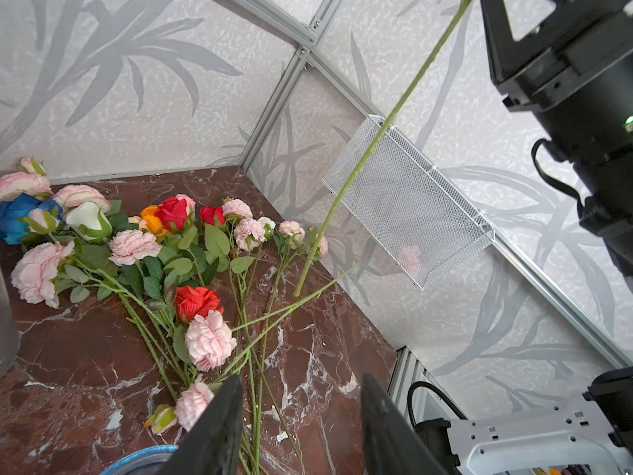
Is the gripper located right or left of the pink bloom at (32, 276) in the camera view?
right
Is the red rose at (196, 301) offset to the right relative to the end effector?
no
